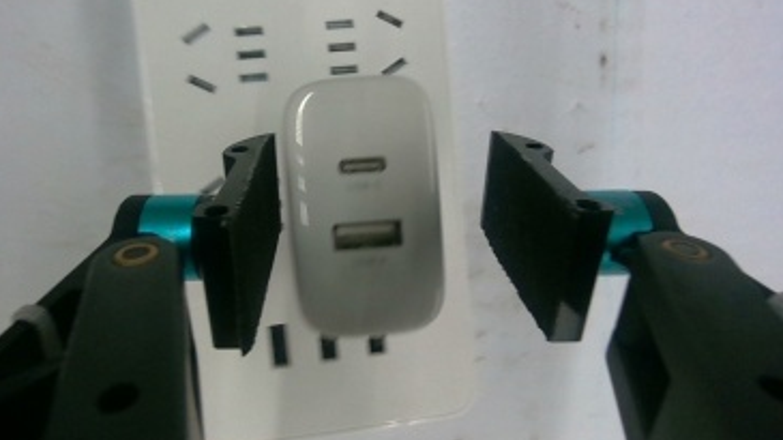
The estimated width of the white charger at (x=359, y=149) is 2.9 centimetres.
Comparing the white power strip at (x=271, y=16) with the white charger at (x=359, y=149), the nearer to the camera is the white charger.
In the real world, the longest dimension of the white charger at (x=359, y=149) is about 5.1 centimetres.
